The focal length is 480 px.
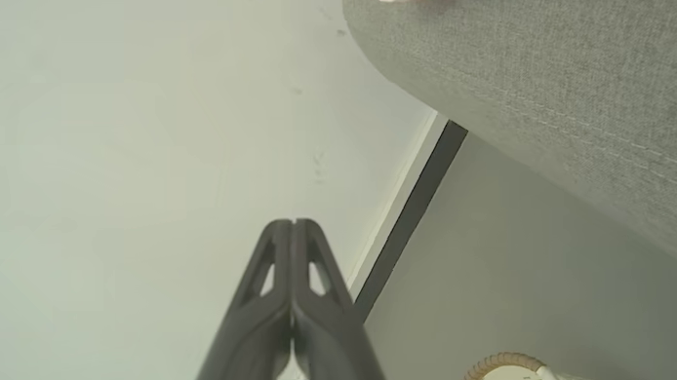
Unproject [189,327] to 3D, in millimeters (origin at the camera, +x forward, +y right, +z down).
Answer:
(761, -248, 230)

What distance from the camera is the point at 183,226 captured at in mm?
675

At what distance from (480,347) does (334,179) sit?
0.306 meters

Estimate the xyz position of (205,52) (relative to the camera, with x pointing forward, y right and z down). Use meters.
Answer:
(0.577, -0.162, -0.167)

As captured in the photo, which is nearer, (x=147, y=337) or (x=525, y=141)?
(x=525, y=141)

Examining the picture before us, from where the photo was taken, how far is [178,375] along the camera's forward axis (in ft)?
2.632

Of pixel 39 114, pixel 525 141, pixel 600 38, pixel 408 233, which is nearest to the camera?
pixel 600 38

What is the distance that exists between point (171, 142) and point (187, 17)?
0.158 metres

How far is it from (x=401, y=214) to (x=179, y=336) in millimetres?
420

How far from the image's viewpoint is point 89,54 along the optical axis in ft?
1.779

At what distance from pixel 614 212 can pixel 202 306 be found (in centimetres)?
65.3

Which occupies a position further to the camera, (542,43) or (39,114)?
(39,114)

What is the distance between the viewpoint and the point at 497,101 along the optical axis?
255mm

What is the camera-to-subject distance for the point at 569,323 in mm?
524

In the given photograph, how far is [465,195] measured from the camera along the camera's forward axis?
2.305ft

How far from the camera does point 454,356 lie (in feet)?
2.156

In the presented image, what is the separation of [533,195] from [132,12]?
20.57 inches

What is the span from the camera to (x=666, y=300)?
44.5 centimetres

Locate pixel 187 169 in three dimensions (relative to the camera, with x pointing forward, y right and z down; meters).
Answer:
(0.637, -0.206, -0.028)

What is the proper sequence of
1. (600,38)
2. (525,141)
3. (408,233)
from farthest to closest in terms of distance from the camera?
(408,233) → (525,141) → (600,38)

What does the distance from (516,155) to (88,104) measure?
50.4 cm

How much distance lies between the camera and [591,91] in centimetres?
19.1

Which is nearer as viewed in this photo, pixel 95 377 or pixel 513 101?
pixel 513 101
